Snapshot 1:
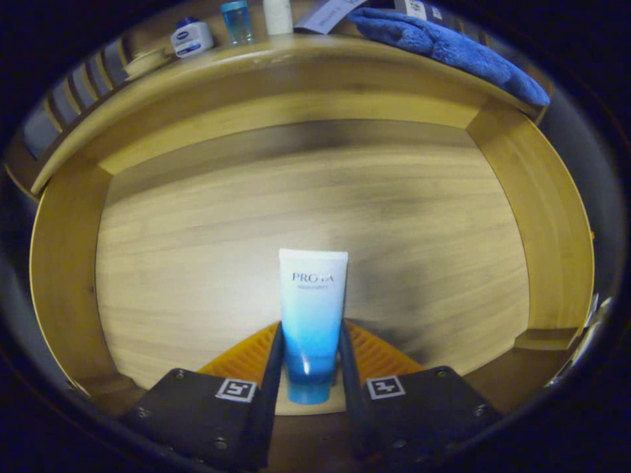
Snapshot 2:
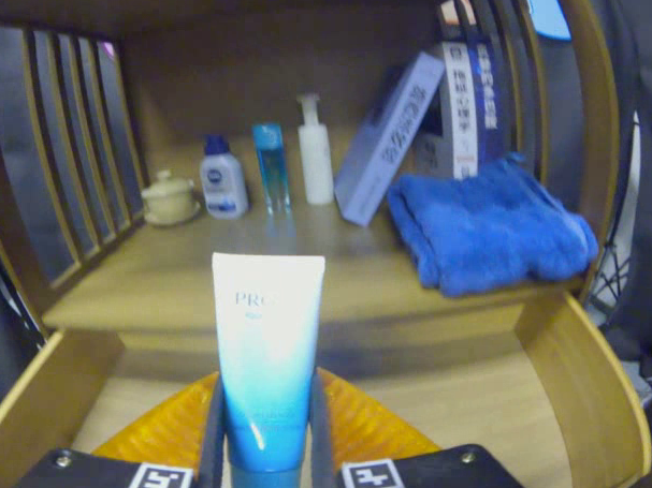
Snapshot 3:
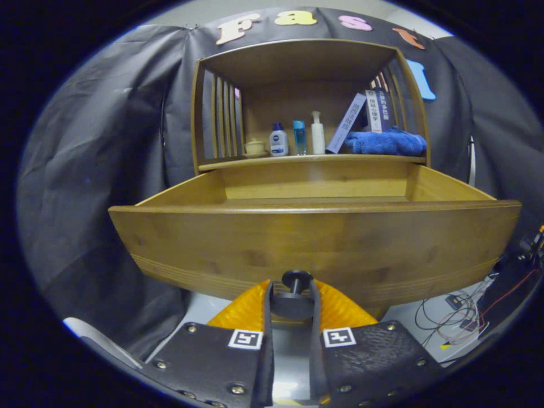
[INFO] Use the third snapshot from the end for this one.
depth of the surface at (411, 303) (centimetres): 15
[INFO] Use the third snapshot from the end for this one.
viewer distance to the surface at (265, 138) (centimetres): 20
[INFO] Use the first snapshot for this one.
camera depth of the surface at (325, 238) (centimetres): 16
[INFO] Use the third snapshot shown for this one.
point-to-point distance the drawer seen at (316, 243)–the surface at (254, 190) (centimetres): 37
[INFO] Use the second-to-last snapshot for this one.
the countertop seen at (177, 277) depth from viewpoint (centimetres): 33
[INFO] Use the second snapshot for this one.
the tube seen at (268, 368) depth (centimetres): 11
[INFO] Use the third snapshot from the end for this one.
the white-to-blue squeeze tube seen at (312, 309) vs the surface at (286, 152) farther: surface at (286, 152)
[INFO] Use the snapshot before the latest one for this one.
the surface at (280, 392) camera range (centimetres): 11
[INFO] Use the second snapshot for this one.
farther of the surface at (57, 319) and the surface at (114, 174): surface at (114, 174)
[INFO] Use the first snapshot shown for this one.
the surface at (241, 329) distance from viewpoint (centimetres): 14
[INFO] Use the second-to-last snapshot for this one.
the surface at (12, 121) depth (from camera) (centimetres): 41
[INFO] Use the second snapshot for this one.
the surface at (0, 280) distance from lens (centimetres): 48
